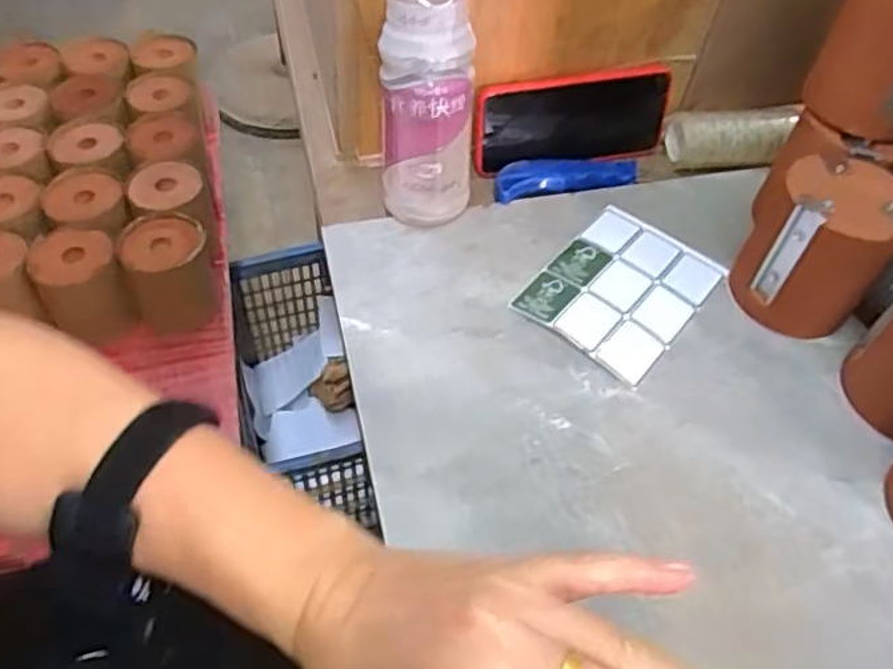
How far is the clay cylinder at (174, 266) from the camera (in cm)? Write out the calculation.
Endpoints: (168, 214), (168, 334)
Actual size ≈ 12.7 cm
Size in pixels = 334 - 214 = 120 px
Focal length ≈ 750 px
Depth = focal length * actual size / size in pixels = 750 * 12.7 / 120 = 79.4 cm
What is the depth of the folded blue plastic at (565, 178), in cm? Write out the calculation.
Endpoints: (493, 185), (637, 163)
Actual size ≈ 11.8 cm
Size in pixels = sqrt((637 - 493)^2 + (185 - 163)^2) = 146 px
Depth = focal length * actual size / size in pixels = 750 * 11.8 / 146 = 60.6 cm
